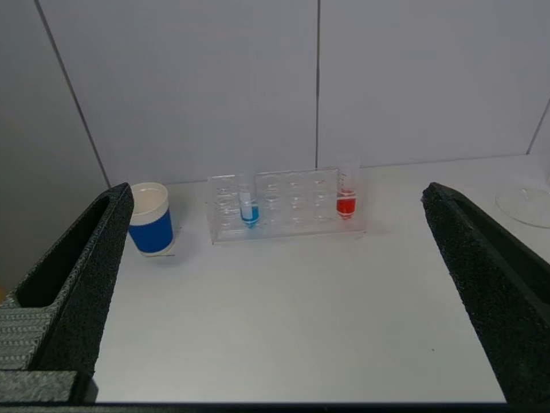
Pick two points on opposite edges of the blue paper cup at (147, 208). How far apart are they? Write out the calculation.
Physical span ~ 10.9 cm
Opposite edges: (145, 182), (153, 254)
Apparent span = sqrt((153 - 145)**2 + (254 - 182)**2) = 72 px
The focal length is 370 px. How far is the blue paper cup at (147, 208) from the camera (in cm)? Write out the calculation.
Depth = focal length * physical span / apparent span = 370 * 10.9 / 72 = 56.0 cm
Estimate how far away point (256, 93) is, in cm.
61.0
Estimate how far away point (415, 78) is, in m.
0.592
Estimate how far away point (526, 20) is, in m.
0.536
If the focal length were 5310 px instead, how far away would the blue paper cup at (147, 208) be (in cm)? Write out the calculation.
Depth = focal length * physical span / apparent span = 5310 * 10.9 / 72 = 803.9 cm
